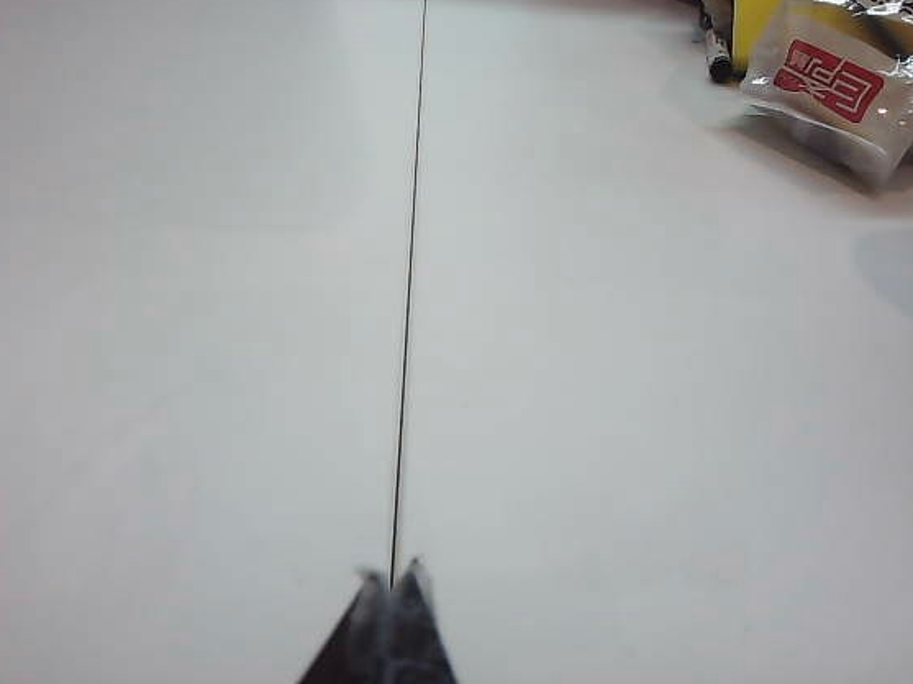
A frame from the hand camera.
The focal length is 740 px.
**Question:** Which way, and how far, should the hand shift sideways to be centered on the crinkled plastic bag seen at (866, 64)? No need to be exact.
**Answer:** 23 centimetres right

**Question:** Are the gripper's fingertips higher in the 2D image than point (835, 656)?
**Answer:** yes

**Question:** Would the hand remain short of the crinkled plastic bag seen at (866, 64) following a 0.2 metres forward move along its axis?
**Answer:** yes

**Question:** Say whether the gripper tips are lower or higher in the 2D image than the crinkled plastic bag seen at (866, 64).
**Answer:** lower

